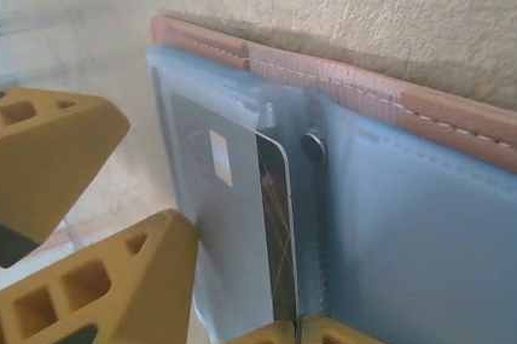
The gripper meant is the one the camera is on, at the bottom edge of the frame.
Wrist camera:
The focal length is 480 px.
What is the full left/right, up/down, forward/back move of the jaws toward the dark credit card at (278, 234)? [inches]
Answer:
0.2 to the left, 0.6 up, 0.6 forward
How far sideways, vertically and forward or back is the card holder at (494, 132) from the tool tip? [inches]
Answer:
1.0 to the right, 1.9 up, 0.4 back
